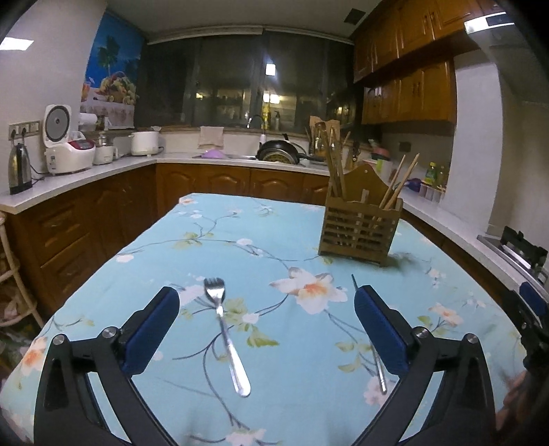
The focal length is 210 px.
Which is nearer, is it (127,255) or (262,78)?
(127,255)

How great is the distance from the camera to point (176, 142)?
179.6 cm

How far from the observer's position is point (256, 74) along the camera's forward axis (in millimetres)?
1744

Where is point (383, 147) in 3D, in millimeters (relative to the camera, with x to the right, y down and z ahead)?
(1122, -769, 1899)

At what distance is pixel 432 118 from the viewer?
0.837 meters

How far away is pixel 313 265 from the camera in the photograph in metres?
0.367

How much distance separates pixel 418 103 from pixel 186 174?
5.285 ft

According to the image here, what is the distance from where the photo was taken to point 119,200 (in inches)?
38.29

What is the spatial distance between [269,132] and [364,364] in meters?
1.836

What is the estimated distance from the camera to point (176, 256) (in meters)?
0.333

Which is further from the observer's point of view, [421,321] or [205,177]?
[205,177]

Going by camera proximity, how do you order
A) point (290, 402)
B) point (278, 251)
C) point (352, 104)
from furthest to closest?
1. point (352, 104)
2. point (278, 251)
3. point (290, 402)

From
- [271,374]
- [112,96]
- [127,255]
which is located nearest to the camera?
[271,374]

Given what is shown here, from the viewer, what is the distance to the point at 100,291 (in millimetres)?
209

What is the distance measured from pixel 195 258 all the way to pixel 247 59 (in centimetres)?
217.5

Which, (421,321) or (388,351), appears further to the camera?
(421,321)

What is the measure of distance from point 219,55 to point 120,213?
71.60 inches

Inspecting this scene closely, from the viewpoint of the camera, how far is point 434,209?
2.549ft

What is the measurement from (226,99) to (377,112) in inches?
55.66

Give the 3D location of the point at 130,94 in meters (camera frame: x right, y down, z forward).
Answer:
(-1.472, -1.360, 1.551)

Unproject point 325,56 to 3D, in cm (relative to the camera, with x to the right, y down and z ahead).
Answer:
(54.4, -170.9, 166.9)

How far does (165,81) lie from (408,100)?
88.44 inches

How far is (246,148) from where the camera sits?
1.831 m
